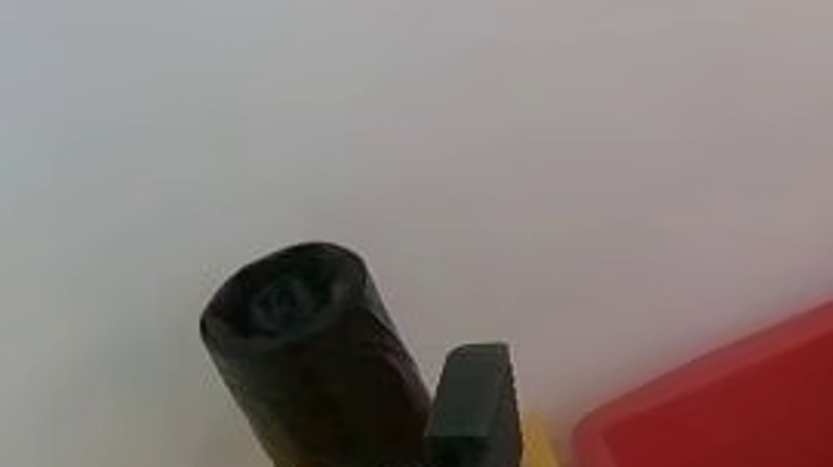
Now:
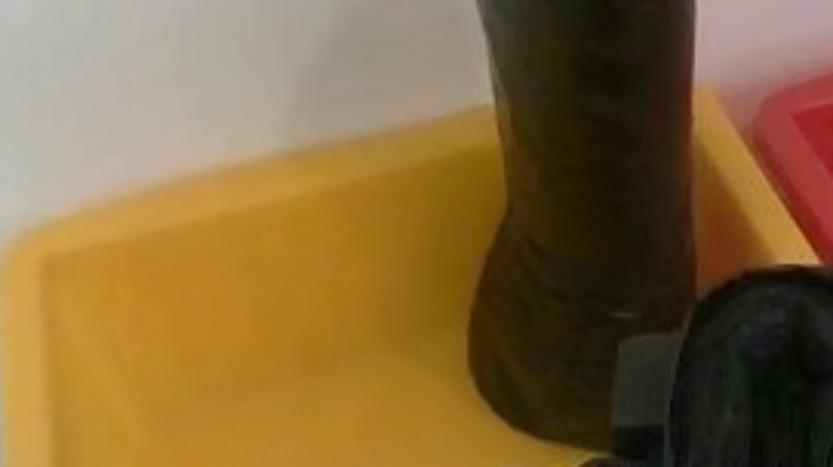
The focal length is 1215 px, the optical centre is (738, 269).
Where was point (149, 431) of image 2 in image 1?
out of view
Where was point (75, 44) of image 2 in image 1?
out of view
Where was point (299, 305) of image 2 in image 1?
out of view
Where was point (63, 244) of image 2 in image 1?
out of view
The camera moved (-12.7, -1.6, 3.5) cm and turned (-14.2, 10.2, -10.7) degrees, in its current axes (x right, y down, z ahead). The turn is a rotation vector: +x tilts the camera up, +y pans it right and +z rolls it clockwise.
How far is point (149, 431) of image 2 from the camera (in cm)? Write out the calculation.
In image 1: out of view, so can't triangulate
Estimated depth ≈ 32.9 cm
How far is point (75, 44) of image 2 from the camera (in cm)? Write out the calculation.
In image 1: out of view, so can't triangulate
Estimated depth ≈ 27.3 cm
